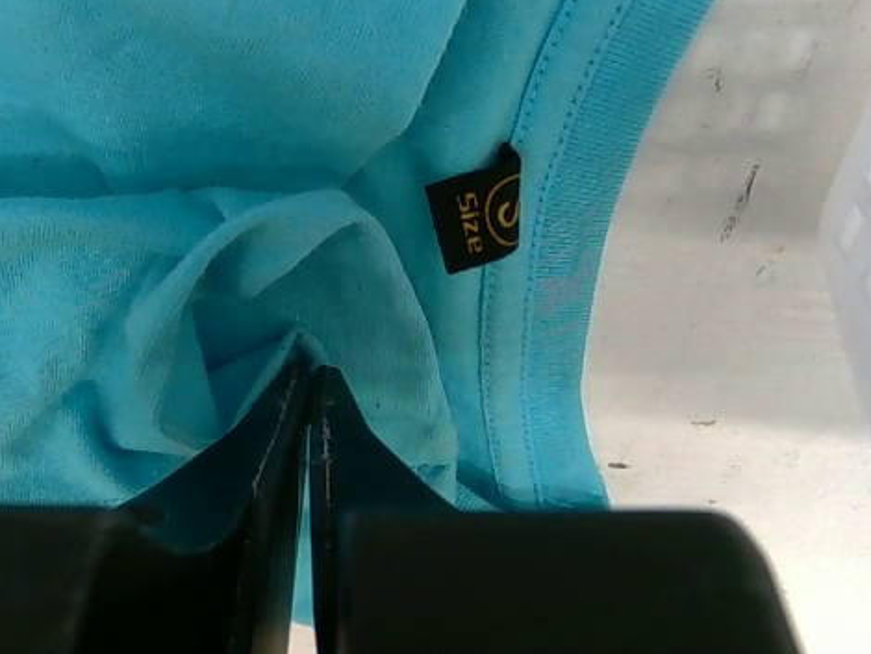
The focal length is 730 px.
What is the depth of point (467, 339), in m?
0.144
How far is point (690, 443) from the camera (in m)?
0.165
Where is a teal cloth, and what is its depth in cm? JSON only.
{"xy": [104, 115], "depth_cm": 11.0}
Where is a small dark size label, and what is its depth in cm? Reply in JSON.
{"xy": [475, 206], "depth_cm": 12.0}
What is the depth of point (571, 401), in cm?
15.5
